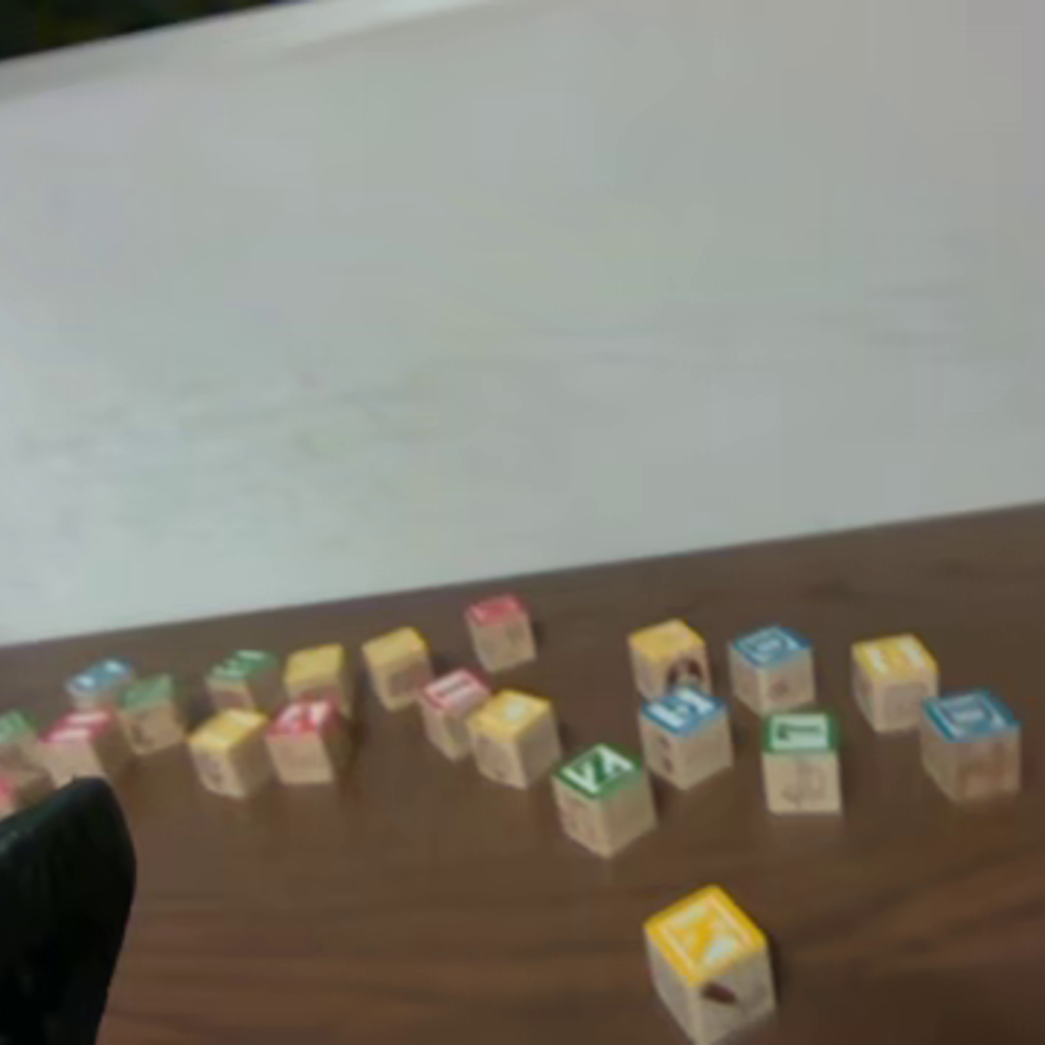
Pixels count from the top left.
The yellow block located at (701, 930) is approximately 2.9cm in width.
In the comparison between the green-edged block located at (599, 770) and the red-edged block located at (82, 744), the closer to the camera is the green-edged block.
